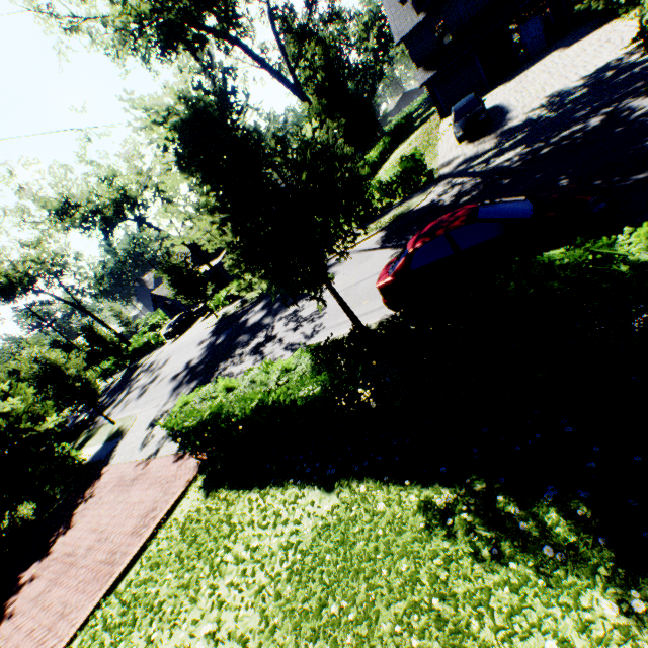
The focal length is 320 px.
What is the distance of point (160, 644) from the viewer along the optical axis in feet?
15.8

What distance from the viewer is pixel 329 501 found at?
5.27 meters

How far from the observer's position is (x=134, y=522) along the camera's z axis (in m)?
8.67

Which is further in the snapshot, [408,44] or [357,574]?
[408,44]

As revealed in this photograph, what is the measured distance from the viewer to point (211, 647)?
430 cm

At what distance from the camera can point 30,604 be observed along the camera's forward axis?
8141 millimetres

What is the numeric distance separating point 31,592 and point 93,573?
283 cm

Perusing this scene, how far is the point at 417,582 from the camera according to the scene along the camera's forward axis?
3561 mm

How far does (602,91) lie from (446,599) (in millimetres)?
17639

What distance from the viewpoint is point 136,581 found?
645 cm

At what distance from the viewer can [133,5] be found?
16156 millimetres

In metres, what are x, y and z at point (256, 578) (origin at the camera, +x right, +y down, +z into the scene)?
(-1.01, 3.81, 4.84)

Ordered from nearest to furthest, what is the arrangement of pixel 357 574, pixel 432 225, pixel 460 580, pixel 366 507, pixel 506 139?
pixel 460 580 < pixel 357 574 < pixel 366 507 < pixel 432 225 < pixel 506 139

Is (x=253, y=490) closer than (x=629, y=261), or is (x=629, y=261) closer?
(x=629, y=261)

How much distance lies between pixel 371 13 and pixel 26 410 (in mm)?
81655

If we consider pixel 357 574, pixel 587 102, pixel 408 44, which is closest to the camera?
pixel 357 574

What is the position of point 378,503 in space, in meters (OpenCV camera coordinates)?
(0.78, 2.57, 4.64)

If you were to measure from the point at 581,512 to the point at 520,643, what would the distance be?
129 cm

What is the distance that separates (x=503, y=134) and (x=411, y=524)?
62.6ft

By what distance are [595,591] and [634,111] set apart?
515 inches

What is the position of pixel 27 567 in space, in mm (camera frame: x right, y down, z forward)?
(-9383, 7715, 10266)

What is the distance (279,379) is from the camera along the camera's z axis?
22.7ft

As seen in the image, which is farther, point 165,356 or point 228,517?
point 165,356
